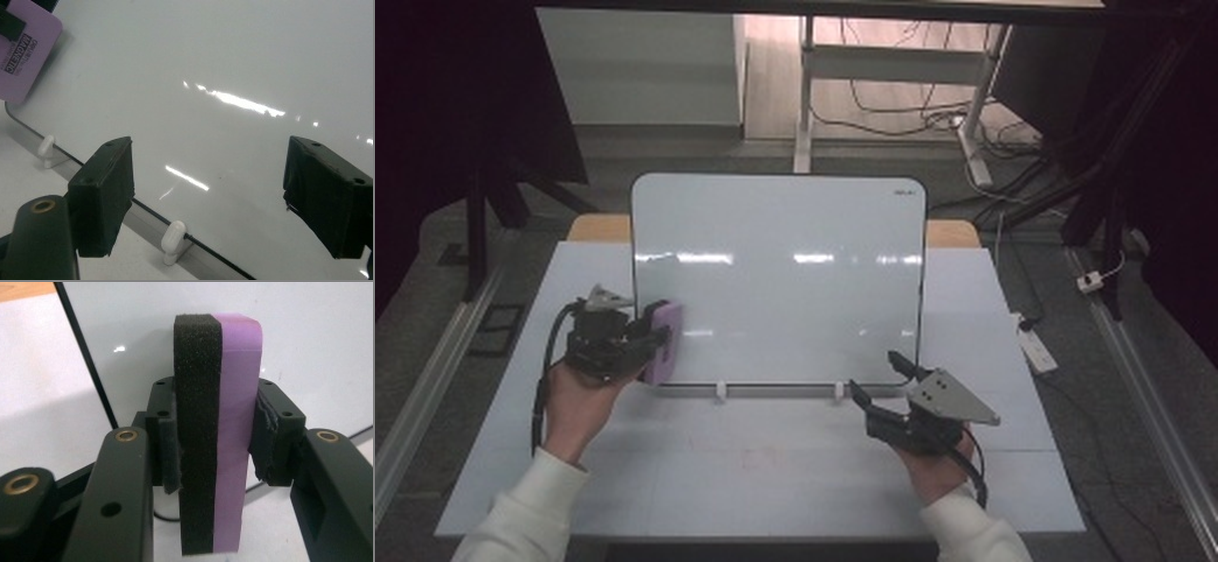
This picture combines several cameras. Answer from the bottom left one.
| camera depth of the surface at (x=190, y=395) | 9.3 centimetres |
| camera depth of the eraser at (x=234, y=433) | 10.0 centimetres |
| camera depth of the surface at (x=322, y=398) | 18.0 centimetres |
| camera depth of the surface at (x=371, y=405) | 20.3 centimetres |
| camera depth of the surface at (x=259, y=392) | 10.1 centimetres |
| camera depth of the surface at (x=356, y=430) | 20.7 centimetres |
